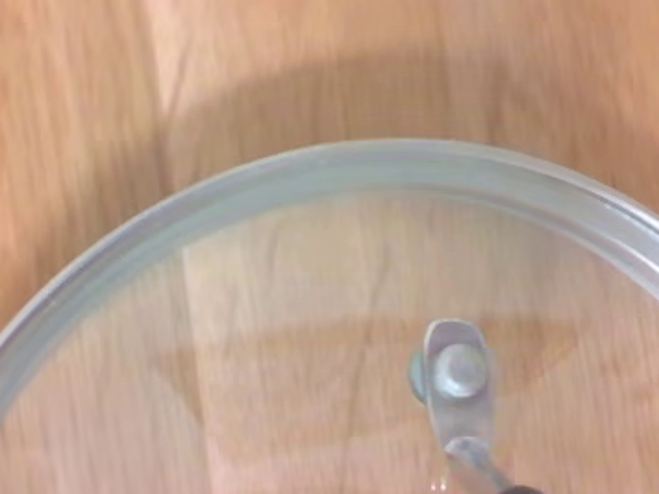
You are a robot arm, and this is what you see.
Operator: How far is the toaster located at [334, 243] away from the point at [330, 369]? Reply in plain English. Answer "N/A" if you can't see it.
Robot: N/A
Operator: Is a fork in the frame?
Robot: no
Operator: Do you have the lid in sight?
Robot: yes
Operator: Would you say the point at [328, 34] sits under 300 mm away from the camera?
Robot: yes
